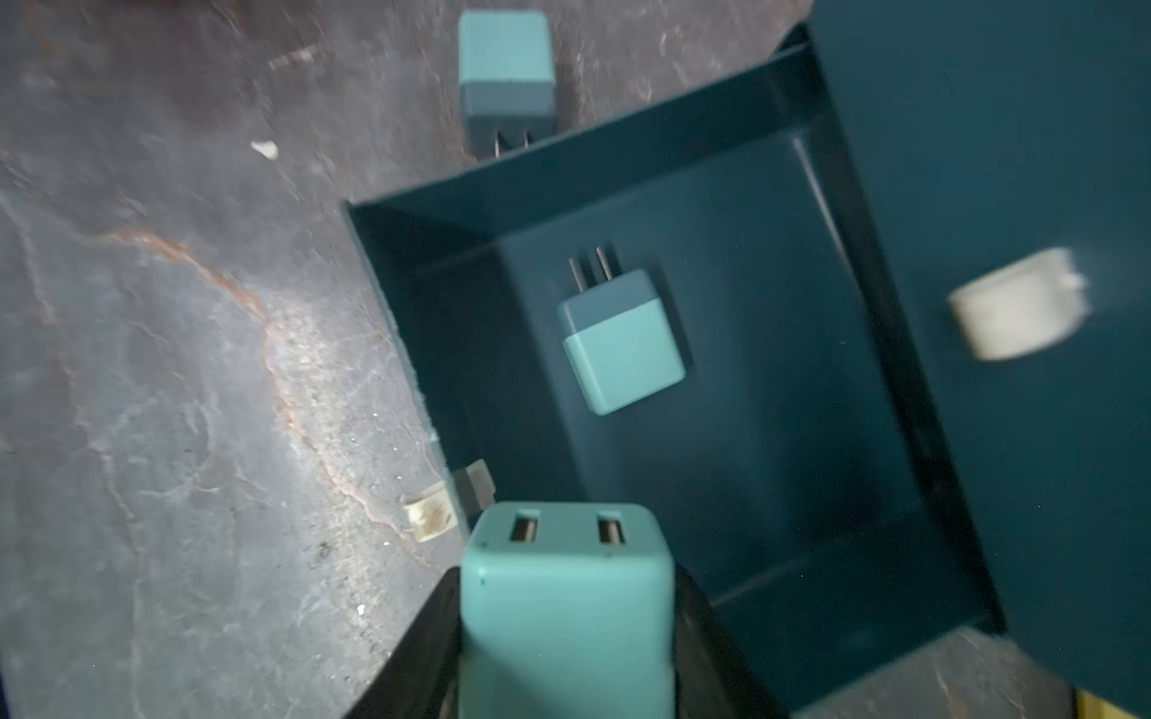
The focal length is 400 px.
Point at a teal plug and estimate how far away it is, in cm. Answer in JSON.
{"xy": [621, 350], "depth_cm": 15.5}
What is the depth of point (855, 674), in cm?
12.2
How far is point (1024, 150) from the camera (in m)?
0.082
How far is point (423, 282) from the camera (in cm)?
17.9
